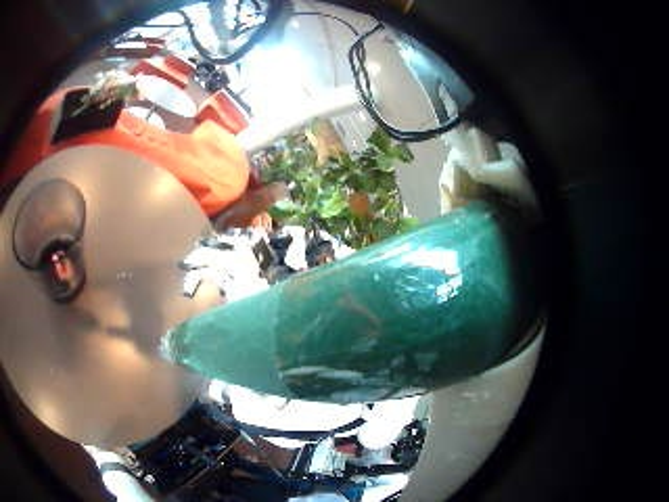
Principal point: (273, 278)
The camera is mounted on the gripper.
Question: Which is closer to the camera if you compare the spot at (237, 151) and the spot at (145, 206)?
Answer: spot at (145, 206)

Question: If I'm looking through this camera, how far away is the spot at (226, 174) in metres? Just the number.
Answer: 1.54

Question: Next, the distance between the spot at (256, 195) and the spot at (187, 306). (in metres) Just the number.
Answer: 2.92

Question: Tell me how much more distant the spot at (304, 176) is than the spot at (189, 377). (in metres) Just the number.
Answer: 1.44

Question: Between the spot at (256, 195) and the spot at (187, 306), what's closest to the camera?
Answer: spot at (187, 306)

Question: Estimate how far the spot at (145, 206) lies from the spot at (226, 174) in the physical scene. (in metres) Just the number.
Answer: 1.50

